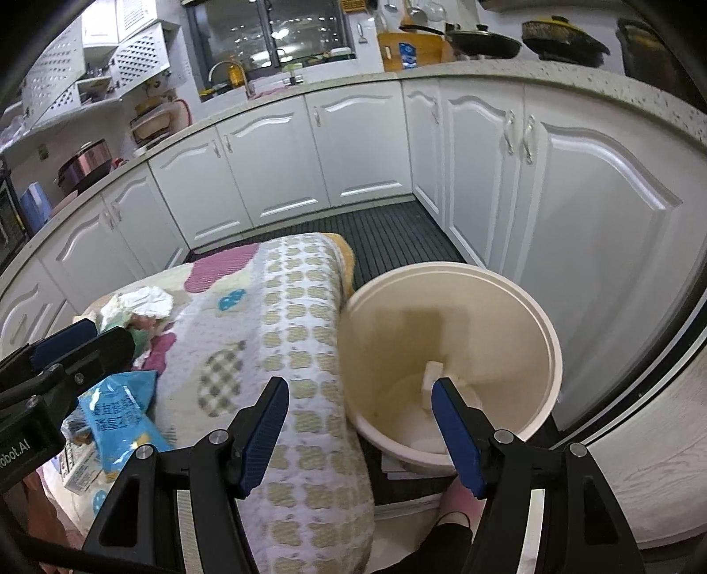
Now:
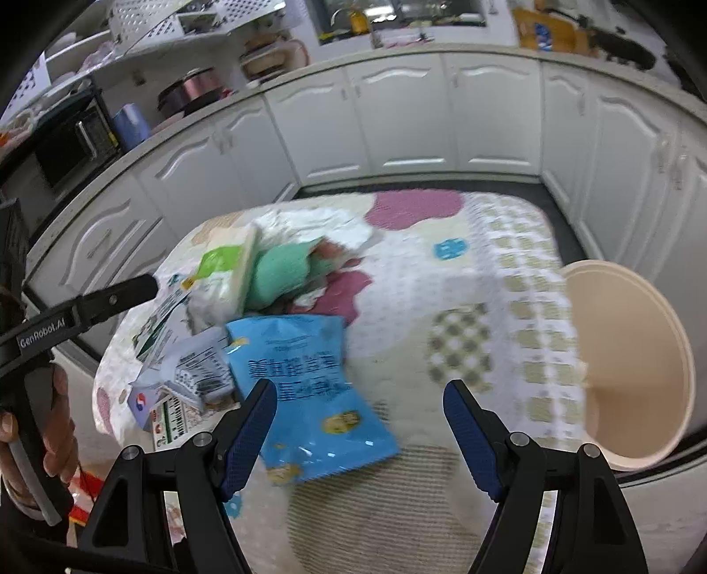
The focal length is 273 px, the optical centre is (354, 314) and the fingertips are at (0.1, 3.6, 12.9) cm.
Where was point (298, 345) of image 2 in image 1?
[117, 392]
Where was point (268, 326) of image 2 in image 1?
[103, 382]
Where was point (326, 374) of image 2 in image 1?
[131, 409]
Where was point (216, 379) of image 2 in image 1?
[81, 421]
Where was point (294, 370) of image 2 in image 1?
[116, 409]
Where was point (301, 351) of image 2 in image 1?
[119, 396]
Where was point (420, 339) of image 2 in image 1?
[195, 378]
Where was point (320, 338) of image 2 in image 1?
[128, 387]
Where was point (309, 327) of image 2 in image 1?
[123, 380]
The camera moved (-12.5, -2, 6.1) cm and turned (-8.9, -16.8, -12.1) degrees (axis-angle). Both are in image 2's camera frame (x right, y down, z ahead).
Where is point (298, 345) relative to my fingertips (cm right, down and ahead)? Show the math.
Match in image 1: (117, 392)
Lens distortion: too large to triangulate
Depth by eye ~ 16.9 cm
Right of the camera = (x - centre x) * depth / focal length = (298 - 354) * 16.9 / 273 = -3.5 cm
Down from the camera = (y - centre y) * depth / focal length = (345 - 314) * 16.9 / 273 = 1.9 cm
Offset = (right, down, depth) - fingertips = (-3.5, 1.9, 16.9) - (0.1, 3.6, 12.9) = (-3.6, -1.7, 4.0) cm
Between the fingers? no
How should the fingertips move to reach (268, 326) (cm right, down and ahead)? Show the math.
Match in image 1: (103, 382)
Lens distortion: too large to triangulate
Depth by eye ~ 17.1 cm
Right of the camera = (x - centre x) * depth / focal length = (268 - 354) * 17.1 / 273 = -5.4 cm
Down from the camera = (y - centre y) * depth / focal length = (326 - 314) * 17.1 / 273 = 0.8 cm
Offset = (right, down, depth) - fingertips = (-5.4, 0.8, 17.1) - (0.1, 3.6, 12.9) = (-5.5, -2.8, 4.2) cm
Between the fingers? no
